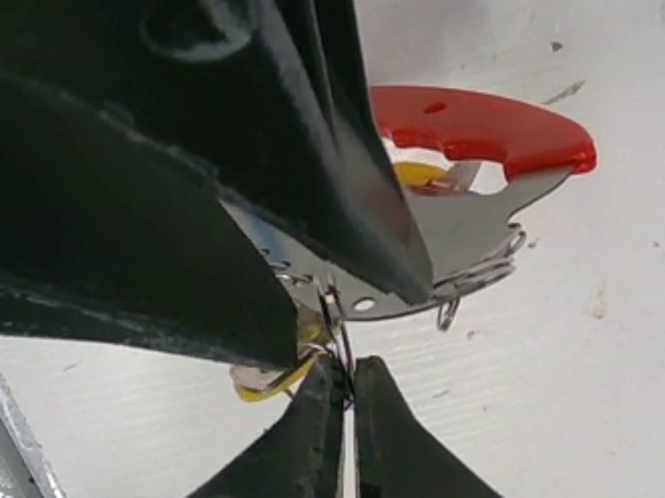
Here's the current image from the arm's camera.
Q: What depth would a depth sensor at the camera report for the spot at pixel (103, 326)? Answer in centimeters. Round it. Just the number.
A: 10
Q: What depth would a depth sensor at the camera report for the spot at pixel (39, 400)? Answer in centimeters. Round it. Just the number.
A: 32
Q: What depth would a depth sensor at the camera report for the spot at pixel (623, 282)? Answer in centimeters. Round it. Just the number.
A: 30
Q: What depth would a depth sensor at the camera report for the spot at pixel (513, 488)? Answer in centimeters. Round it. Just the number.
A: 34
Q: What depth would a depth sensor at the camera report for the spot at pixel (105, 436)? Answer in centimeters. Round it. Just the number.
A: 32
